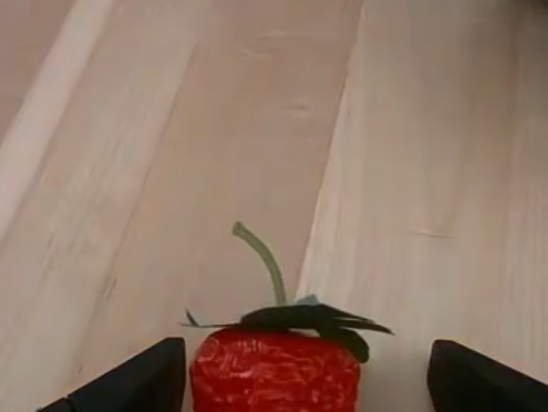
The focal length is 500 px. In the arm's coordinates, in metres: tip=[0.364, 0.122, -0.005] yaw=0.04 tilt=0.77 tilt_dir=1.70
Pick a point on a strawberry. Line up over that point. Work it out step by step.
Strawberry: at (277, 408)
Spot straight below the gripper: (312, 362)
Offset right in the image ≈ -0.007 m
Offset up in the image ≈ -0.014 m
Image right, in the arm's axes = (cos(yaw), sin(yaw)) = (cos(0.04), sin(0.04)) = (0.999, 0.040)
Image up, in the arm's axes = (-sin(yaw), cos(yaw)) = (-0.040, 0.999)
Move = offset right * image right + offset up * image up = -0.007 * (0.999, 0.040) + (-0.014) * (-0.040, 0.999) = (-0.006, -0.014) m
Target = tip + move = (0.364, 0.122) + (-0.006, -0.014) = (0.358, 0.108) m
Distance to move = sqrt((-0.006)^2 + (-0.014)^2) = 0.015 m
Lined up to begin with (within 0.02 m)? 0.015 < 0.02, so yes
